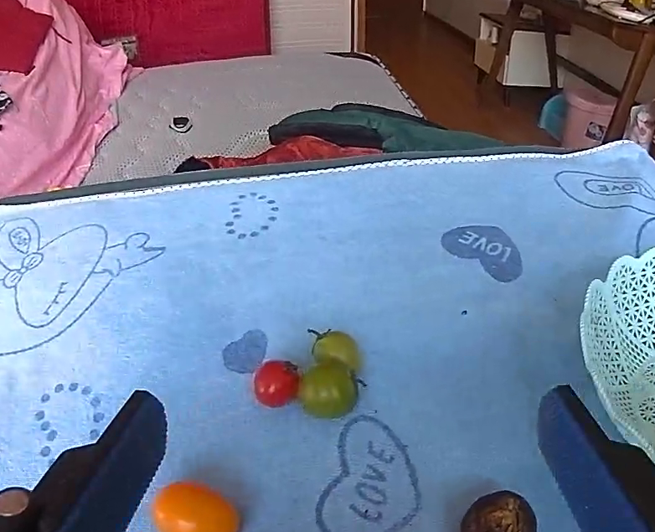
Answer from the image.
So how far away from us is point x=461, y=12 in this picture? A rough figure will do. Around 155 in.
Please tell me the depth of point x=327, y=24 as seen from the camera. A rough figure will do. Point x=327, y=24 sits about 122 in away.
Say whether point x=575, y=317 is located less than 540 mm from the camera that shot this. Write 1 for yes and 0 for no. 1
